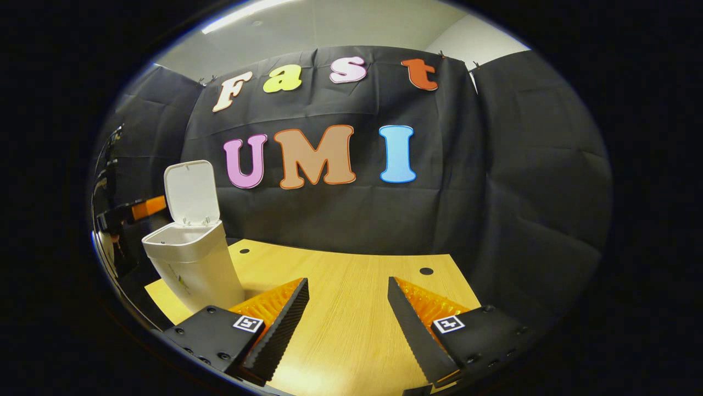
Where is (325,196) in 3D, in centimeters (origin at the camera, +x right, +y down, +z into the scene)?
(-9.0, -9.8, 78.8)

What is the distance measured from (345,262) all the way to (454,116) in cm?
93.6

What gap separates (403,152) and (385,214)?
32.3 centimetres

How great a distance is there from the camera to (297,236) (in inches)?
33.52

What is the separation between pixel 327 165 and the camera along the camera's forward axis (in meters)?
0.748

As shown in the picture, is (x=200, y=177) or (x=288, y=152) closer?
(x=200, y=177)

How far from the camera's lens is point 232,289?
36.2 cm

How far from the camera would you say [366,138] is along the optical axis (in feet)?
2.357

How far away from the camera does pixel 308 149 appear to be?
0.730 m

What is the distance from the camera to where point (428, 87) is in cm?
63.4

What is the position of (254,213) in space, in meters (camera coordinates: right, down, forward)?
(-0.472, -0.015, 0.837)

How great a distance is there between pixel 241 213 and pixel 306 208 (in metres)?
0.377

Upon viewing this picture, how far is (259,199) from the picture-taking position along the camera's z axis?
2.672 ft

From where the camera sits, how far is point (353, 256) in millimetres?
752

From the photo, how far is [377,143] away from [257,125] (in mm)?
607

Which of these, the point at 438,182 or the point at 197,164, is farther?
the point at 438,182

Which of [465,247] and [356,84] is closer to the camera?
[356,84]
